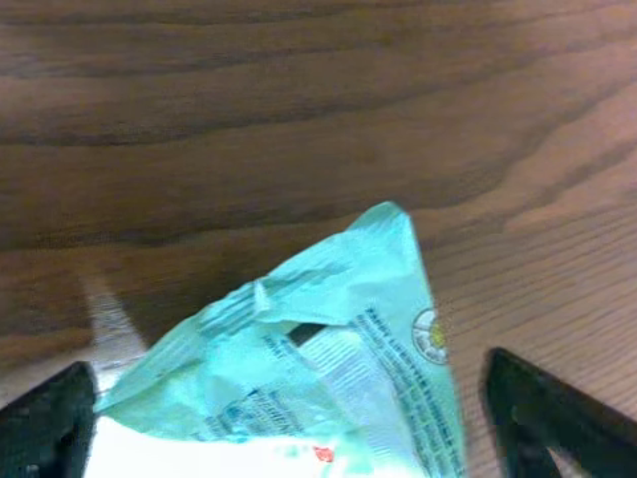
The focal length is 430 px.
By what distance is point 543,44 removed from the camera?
6.49 inches

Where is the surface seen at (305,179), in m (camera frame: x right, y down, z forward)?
(-0.004, -0.018, 0.128)

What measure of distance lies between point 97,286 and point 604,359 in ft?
0.680

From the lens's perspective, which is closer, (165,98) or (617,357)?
(165,98)

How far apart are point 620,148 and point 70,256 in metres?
0.211

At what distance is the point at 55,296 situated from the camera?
10.2cm

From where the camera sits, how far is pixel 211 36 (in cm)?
11.3

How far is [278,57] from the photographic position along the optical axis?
0.398 feet

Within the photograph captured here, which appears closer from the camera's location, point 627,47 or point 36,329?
point 36,329

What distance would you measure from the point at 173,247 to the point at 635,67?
199mm

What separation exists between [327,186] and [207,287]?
0.047 m

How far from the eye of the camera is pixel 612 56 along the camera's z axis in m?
0.181

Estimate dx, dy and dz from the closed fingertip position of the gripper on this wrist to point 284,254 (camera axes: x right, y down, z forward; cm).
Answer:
(-0.1, -3.0, 3.3)

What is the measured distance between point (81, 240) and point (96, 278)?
10mm

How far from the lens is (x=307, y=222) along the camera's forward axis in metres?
0.130

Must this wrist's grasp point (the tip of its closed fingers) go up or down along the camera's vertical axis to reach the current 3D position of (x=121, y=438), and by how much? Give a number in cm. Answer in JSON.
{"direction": "down", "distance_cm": 1.9}

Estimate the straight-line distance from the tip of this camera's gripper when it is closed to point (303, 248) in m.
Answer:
0.047

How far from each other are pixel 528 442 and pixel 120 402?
0.246 feet

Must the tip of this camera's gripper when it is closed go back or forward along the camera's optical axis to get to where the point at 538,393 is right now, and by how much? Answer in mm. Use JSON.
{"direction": "back", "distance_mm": 20}

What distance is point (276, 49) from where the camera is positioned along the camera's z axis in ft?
0.396

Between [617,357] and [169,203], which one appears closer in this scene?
[169,203]

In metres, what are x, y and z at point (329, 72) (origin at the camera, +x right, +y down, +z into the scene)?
(0.003, -0.050, 0.129)

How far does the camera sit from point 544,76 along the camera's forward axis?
0.547 ft

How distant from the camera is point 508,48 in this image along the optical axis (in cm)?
15.8

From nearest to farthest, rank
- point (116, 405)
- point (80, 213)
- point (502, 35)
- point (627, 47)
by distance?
1. point (116, 405)
2. point (80, 213)
3. point (502, 35)
4. point (627, 47)

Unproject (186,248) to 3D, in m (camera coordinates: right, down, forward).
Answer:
(-0.036, 0.003, 0.115)

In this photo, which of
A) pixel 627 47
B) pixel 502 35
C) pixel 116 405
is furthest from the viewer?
pixel 627 47
